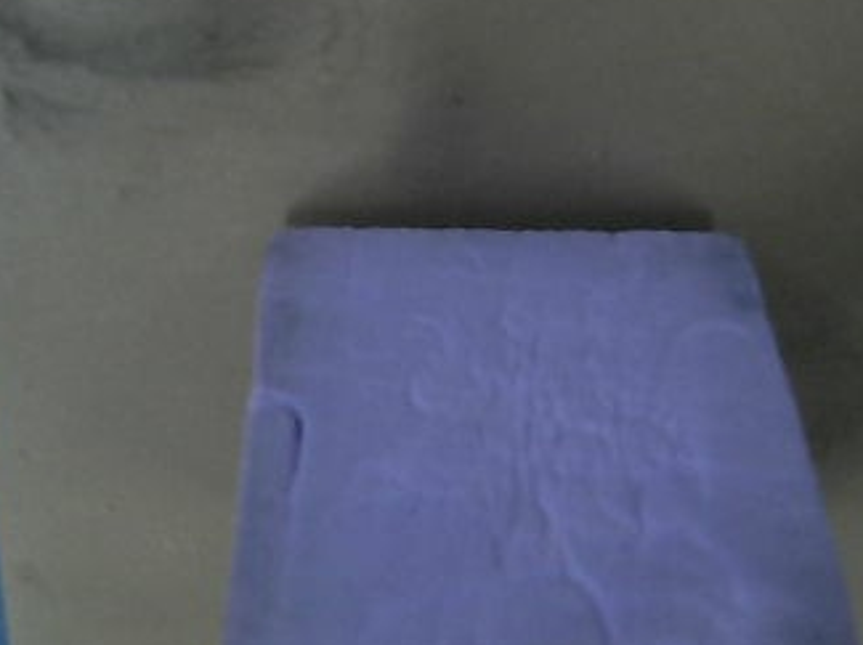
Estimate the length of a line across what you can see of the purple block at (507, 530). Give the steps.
True size ≈ 5.4 cm
Endpoints: (242, 530), (827, 530)
Size in the image = 827 - 242 = 585 px
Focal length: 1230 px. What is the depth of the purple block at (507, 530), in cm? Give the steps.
Distance = focal length × true size / size in the image = 1230 × 5.4 / 585 = 11.4 cm
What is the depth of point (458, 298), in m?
0.137
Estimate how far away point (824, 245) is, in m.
0.159
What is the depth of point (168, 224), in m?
0.156
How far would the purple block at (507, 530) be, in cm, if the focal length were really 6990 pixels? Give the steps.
Distance = focal length × true size / size in the image = 6990 × 5.4 / 585 = 64.5 cm
